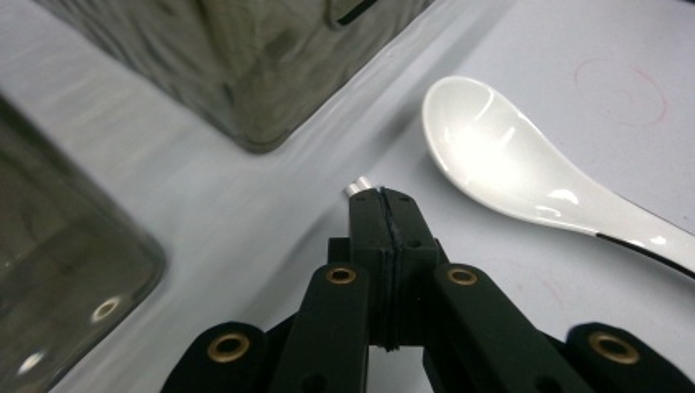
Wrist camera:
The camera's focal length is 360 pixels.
Prompt: distance the spot at (71, 84) and the spoon near (507, 164)
No need to be exact. Tell me briefly.
Response: ~167 mm

Prompt: Estimate the camera's range to the bin near (238, 56). No need to be exact. Answer in a sentence.
Response: Its depth is about 89 mm.

Prompt: Compute the depth of the spoon near (507, 164) in camera coordinates. No need to be exact. Tell me briefly.
Response: 129 mm.

Prompt: Is it more than 50 mm from the camera to the spot at (212, 76)?
Response: yes

Prompt: So how far away from us is the spot at (528, 274) in this picture? No need to be exact. Tell me briefly.
Response: 111 mm, roughly.

Prompt: Compute the depth of the spot at (622, 176) in camera coordinates. No need to be exact. Answer in a sentence.
Response: I'd say 131 mm.

Prompt: What's the camera's distance to the spot at (382, 352)? No need to be exact. Tell me briefly.
Response: 92 mm, roughly.

